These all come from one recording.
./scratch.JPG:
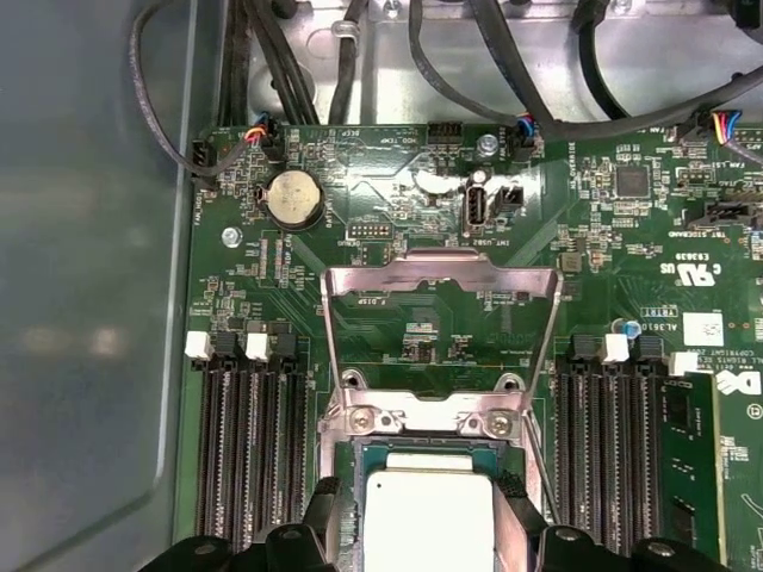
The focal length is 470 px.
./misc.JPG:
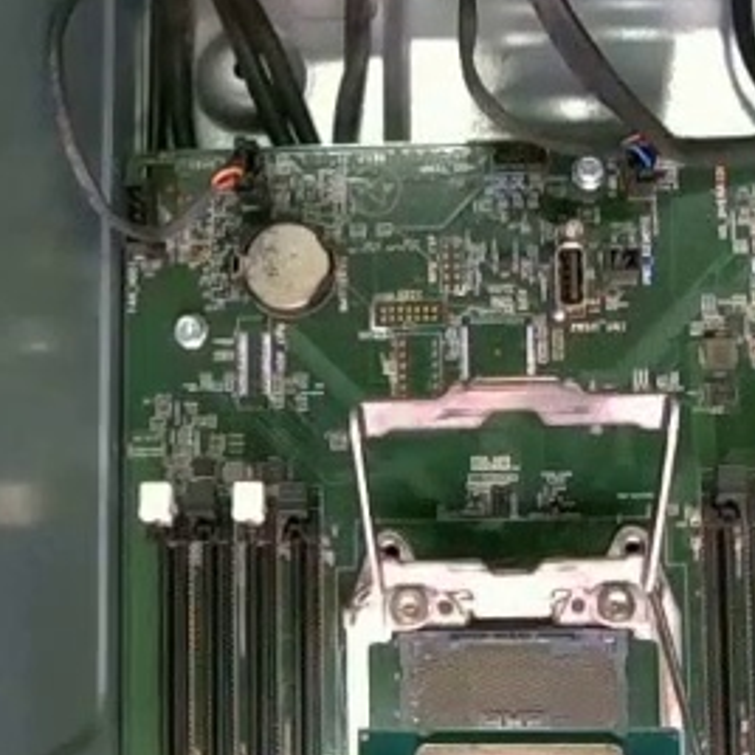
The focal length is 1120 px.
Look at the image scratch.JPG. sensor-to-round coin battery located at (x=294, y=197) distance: 7 inches
